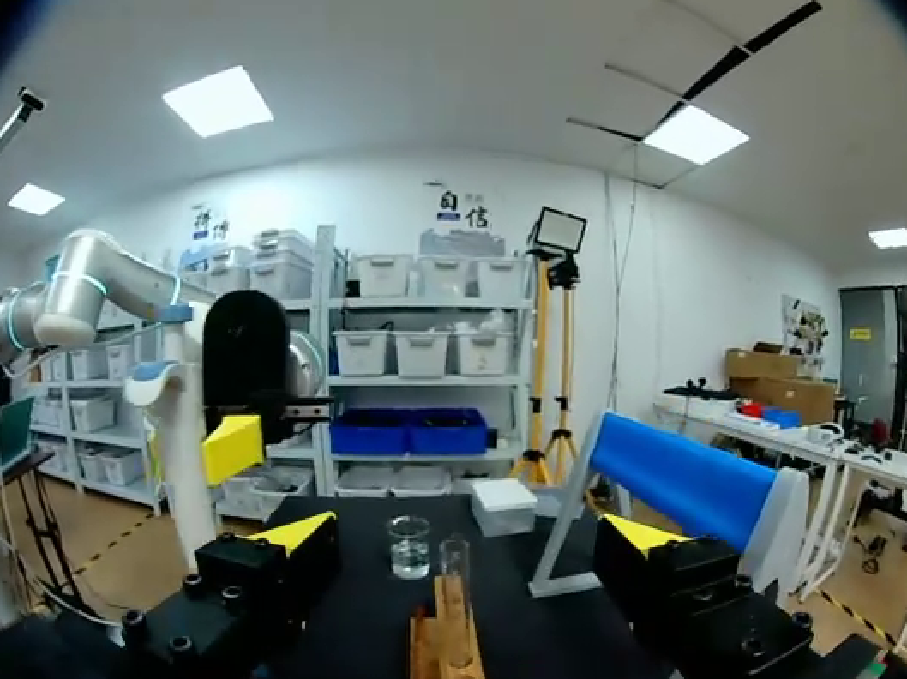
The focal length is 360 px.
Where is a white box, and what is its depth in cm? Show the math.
Position in the image: (422, 350)
Edges: (396, 354), (446, 354)
Size in the image = 446 - 396 = 50 px
Real size: about 25.4 cm
Depth = focal length * real size / size in the image = 360 * 25.4 / 50 = 182.9 cm
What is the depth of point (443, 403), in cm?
250.3
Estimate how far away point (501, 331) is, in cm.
181.0
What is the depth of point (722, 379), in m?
2.807
